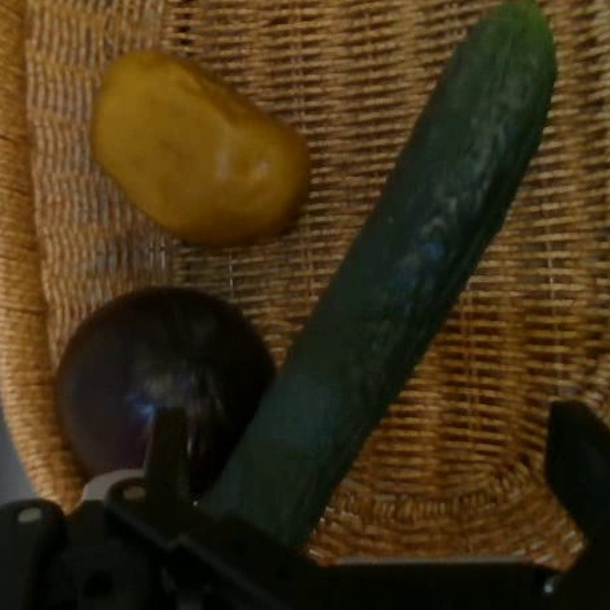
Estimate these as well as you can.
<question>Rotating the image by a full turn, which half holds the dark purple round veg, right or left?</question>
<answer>Left</answer>
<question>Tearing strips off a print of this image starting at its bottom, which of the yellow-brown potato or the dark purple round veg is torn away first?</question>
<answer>The dark purple round veg</answer>
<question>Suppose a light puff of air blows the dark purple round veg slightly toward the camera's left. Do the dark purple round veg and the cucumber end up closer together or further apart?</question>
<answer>Further apart</answer>
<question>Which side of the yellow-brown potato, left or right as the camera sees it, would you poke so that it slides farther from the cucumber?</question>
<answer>Right</answer>
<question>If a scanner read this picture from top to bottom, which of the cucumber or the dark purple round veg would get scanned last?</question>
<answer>The dark purple round veg</answer>
